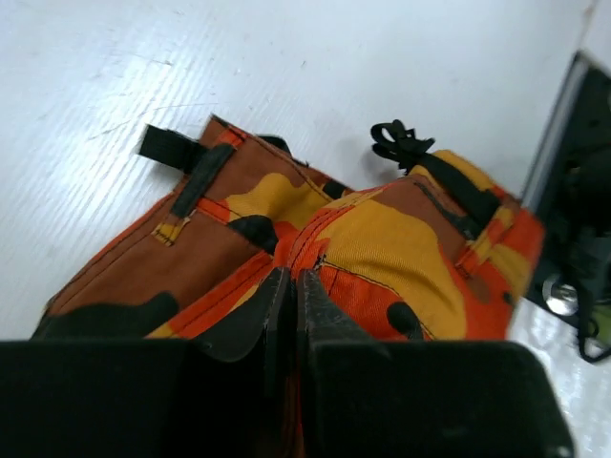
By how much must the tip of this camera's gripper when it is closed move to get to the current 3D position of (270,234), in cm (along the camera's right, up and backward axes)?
(-1.2, 1.6, -3.4)

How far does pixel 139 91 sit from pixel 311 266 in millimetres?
136

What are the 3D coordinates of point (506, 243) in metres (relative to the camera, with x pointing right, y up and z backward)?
(0.105, -0.005, -0.197)

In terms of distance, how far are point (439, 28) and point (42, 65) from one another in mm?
245

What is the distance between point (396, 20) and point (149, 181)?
0.193 meters

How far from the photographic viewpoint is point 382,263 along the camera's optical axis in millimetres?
153

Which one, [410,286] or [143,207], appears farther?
[143,207]

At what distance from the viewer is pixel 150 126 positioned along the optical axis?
181 mm

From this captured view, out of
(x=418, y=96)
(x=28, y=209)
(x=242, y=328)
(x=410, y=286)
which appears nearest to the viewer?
(x=242, y=328)

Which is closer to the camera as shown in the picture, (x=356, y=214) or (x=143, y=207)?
(x=356, y=214)

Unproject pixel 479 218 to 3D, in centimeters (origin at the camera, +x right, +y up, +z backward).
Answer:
(8.9, 0.8, -19.3)

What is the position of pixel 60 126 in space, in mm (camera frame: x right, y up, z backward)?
(-123, 54, -184)

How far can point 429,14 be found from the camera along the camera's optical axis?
25.9 centimetres

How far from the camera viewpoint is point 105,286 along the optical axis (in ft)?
0.539

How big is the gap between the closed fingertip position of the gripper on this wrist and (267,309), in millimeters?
51

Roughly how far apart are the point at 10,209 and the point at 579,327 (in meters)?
0.357

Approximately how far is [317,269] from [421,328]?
0.048 metres

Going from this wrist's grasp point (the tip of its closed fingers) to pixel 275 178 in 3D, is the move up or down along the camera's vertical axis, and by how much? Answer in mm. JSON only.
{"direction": "up", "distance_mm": 44}

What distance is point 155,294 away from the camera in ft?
0.547

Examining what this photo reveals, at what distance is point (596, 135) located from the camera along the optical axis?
29.0cm

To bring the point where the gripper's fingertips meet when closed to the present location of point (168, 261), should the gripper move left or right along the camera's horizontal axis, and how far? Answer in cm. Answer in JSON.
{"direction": "left", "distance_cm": 5.8}

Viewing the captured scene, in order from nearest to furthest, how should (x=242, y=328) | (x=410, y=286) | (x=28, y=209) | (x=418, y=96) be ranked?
(x=242, y=328) < (x=410, y=286) < (x=28, y=209) < (x=418, y=96)

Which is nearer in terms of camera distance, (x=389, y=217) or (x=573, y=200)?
(x=389, y=217)

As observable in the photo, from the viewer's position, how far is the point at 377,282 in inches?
5.99

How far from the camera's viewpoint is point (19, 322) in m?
0.172

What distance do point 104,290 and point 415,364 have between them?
165 millimetres

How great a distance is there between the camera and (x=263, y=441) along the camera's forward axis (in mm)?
76
